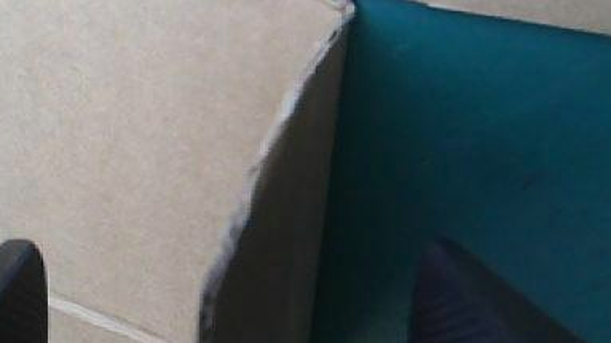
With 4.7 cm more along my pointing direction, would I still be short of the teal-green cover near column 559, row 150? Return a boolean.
false

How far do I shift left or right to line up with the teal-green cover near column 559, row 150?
About 6 cm right.

